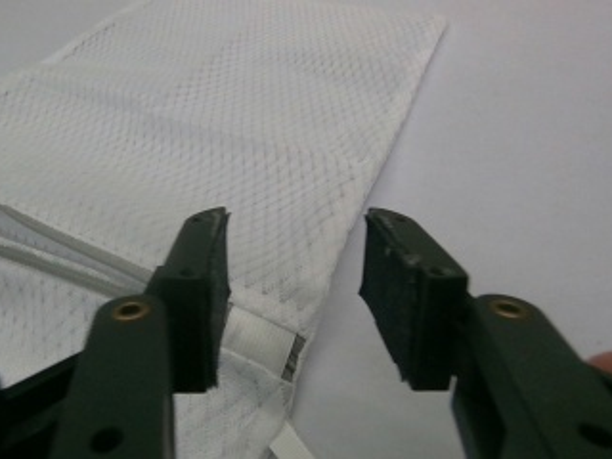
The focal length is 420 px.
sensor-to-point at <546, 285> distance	16.9 cm
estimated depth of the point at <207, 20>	36.3 cm
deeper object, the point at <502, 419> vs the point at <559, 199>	the point at <559, 199>
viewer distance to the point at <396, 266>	8.5 cm
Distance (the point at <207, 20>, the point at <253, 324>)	30.9 cm
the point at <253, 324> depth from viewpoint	16.1 cm
